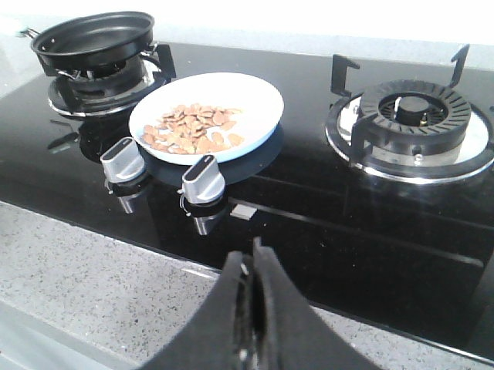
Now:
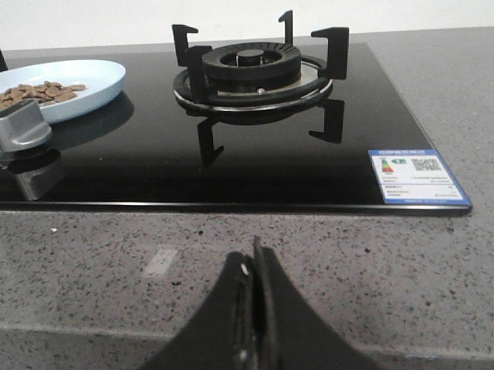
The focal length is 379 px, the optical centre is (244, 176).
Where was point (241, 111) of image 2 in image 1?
[395, 180]
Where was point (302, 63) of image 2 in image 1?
[468, 112]
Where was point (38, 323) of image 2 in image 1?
out of view
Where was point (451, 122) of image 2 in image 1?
out of view
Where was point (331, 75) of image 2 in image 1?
out of view
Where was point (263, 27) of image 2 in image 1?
[424, 26]
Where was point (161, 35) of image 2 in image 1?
[310, 24]
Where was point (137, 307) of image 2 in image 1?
out of view
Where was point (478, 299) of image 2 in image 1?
out of view
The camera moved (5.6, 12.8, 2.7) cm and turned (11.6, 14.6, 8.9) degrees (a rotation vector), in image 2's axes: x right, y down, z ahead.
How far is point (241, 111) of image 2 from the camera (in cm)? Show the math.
In image 1: (395, 180)
Lens distortion: small
Corrected for the turn = (395, 180) rotated by (-11.6, -14.6, -8.9) degrees = (298, 240)
Shift in y = 240 - 111 = 129 px
Pixels from centre = 240 - 176 = 64 px
Depth = (focal length * move down - pixels from centre * move ahead) / shift = (379 * 12.8 - 64 * 2.7) / 129 = (4851.2 - 172.8) / 129 = 4678.4 / 129 = 36.3 cm
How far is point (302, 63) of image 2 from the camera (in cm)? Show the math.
In image 1: (468, 112)
Lens distortion: small
Corrected for the turn = (468, 112) rotated by (-11.6, -14.6, -8.9) degrees = (345, 169)
Shift in y = 169 - 63 = 106 px
Pixels from centre = 169 - 176 = -7 px
Depth = (focal length * move down - pixels from centre * move ahead) / shift = (379 * 12.8 - (-7) * 2.7) / 106 = (4851.2 - (-18.9)) / 106 = 4870.1 / 106 = 45.9 cm
